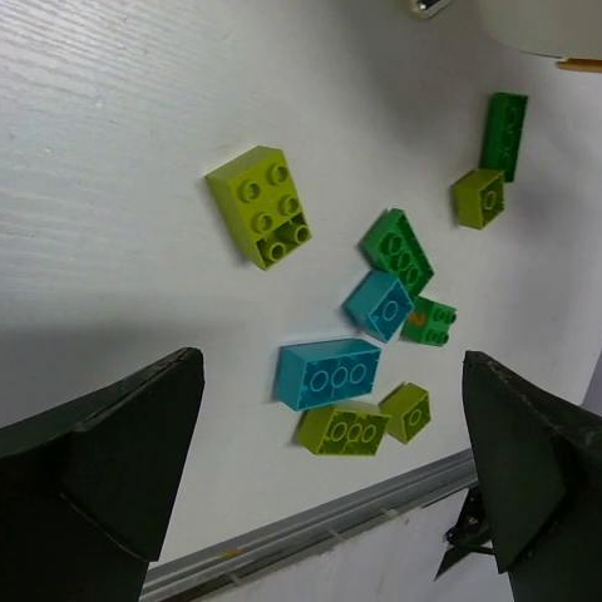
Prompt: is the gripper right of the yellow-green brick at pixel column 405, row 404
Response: No

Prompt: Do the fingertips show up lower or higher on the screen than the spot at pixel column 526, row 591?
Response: Higher

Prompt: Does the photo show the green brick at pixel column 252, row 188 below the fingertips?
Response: No

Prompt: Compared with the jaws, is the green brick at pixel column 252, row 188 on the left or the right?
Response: Left

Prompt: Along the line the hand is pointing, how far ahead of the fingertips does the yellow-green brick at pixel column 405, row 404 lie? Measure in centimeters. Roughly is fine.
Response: Approx. 9 cm

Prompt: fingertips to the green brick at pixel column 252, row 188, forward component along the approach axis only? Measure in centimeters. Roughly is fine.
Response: Approx. 9 cm

